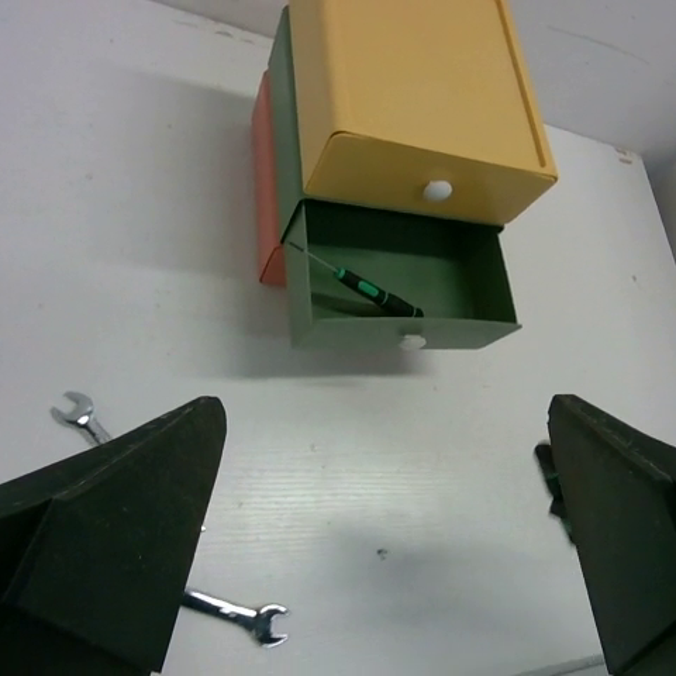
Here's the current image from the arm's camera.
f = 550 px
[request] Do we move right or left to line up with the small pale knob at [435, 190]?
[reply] Right.
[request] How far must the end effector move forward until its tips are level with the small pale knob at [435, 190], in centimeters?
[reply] 27.8 centimeters.
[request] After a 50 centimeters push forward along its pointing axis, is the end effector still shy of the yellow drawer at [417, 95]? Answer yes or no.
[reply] No.
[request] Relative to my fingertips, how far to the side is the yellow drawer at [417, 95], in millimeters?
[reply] Right 14 millimeters.
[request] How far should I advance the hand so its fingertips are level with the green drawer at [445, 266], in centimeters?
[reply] 32.4 centimeters.
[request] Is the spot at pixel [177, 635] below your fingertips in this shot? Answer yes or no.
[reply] Yes.
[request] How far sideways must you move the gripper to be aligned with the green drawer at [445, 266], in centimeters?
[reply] Right 4.5 centimeters.
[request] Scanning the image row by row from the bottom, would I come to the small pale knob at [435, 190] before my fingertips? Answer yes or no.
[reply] No.
